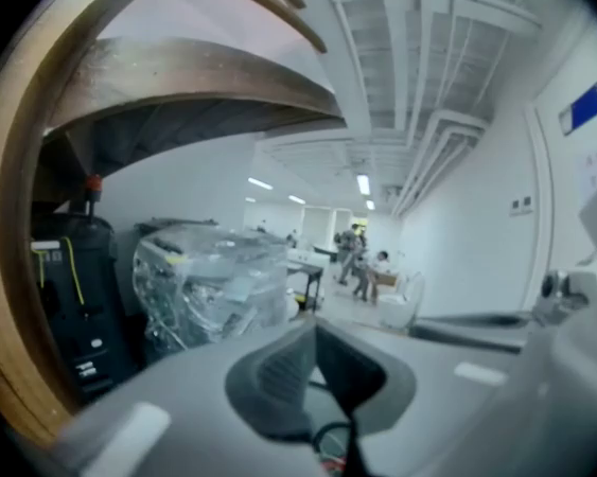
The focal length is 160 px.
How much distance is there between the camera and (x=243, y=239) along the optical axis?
2.032ft

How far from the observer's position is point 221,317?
50.4cm

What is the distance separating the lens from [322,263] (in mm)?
4544

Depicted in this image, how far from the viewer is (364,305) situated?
2822mm

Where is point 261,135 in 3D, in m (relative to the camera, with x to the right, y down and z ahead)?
(-0.552, -1.490, 2.074)

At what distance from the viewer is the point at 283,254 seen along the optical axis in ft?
2.856

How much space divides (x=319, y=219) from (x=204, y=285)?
4.233 meters

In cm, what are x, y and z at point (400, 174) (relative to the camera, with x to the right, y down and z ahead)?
(202.2, -131.4, 273.0)

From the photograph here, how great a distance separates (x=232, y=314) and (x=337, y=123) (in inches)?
80.24

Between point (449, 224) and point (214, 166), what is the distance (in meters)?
2.880

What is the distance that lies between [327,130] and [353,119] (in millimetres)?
391

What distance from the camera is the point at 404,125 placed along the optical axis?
1156 mm

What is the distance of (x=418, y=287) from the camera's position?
6.854 feet

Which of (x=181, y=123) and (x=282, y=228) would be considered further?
(x=282, y=228)

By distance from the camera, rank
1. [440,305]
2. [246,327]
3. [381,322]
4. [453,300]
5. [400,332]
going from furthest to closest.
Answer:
[381,322], [400,332], [440,305], [453,300], [246,327]

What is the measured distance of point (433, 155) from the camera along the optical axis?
1.357m

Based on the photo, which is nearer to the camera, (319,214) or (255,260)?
(255,260)

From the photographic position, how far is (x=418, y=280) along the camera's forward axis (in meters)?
2.127

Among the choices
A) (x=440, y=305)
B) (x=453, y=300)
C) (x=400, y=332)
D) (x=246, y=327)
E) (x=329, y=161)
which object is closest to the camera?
(x=246, y=327)

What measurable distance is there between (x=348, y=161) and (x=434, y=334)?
3.001 metres

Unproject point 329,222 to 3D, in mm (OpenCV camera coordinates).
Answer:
(874, -473, 4484)

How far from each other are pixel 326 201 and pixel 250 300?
4013mm

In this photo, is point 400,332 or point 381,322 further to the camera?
point 381,322
